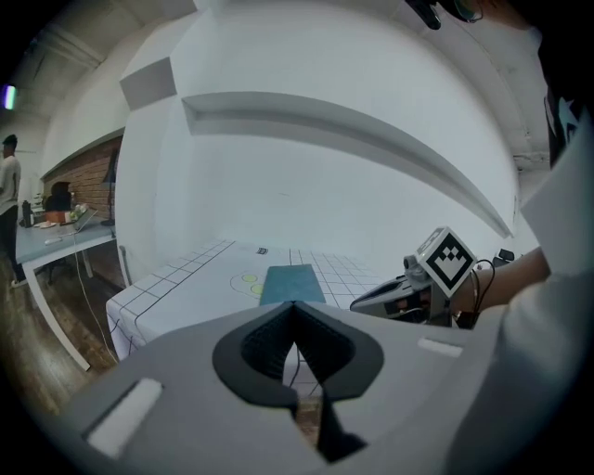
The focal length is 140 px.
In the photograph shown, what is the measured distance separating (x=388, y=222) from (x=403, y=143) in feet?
1.65

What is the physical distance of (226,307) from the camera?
0.27 m

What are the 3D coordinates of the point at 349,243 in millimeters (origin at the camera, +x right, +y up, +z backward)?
(316, -48, -789)

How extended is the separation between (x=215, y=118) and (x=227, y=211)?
54.3cm

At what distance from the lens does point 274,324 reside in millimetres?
75

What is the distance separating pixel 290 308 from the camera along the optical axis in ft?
0.31

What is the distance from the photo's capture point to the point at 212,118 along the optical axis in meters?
0.58

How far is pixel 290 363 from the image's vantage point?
17.7 cm

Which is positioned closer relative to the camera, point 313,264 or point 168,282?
point 168,282

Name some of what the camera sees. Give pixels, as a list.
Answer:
- notebook (290, 282)

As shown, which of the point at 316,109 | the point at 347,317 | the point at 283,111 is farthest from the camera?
the point at 283,111

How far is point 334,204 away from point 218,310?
2.269 ft

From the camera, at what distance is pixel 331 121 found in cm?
62.1

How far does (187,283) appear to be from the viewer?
0.31 m

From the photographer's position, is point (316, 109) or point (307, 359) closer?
point (307, 359)

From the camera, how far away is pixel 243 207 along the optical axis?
0.70m

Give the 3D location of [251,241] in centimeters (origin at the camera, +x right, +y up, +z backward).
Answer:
(-23.6, -3.4, -74.1)

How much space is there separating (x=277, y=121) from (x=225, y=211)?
1.825ft
